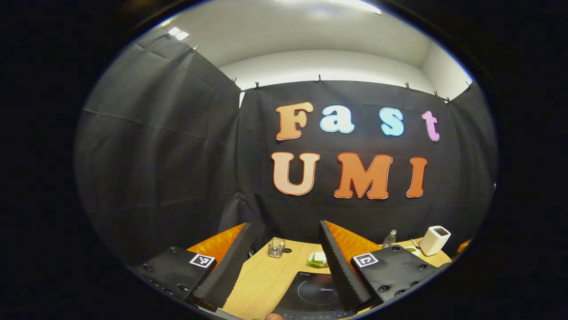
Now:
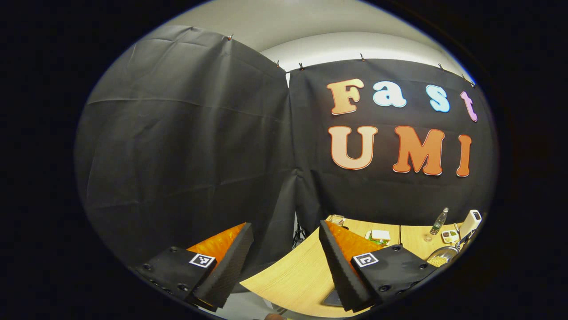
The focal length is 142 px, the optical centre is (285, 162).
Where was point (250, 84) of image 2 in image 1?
[198, 103]
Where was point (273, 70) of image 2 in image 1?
[227, 88]
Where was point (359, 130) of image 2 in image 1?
[301, 156]
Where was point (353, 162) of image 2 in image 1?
[294, 188]
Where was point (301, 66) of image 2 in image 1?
[257, 85]
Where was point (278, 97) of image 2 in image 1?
[226, 118]
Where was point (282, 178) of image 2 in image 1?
[223, 201]
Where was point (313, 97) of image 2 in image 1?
[262, 119]
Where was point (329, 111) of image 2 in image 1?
[274, 136]
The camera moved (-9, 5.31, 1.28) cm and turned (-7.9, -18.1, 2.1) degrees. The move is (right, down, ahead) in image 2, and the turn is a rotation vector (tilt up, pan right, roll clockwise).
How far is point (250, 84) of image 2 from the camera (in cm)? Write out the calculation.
In image 1: (198, 103)
Lens distortion: too large to triangulate
Depth ≈ 69.7 cm
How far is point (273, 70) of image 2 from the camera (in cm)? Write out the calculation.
In image 1: (227, 88)
Lens distortion: too large to triangulate
Depth ≈ 87.6 cm
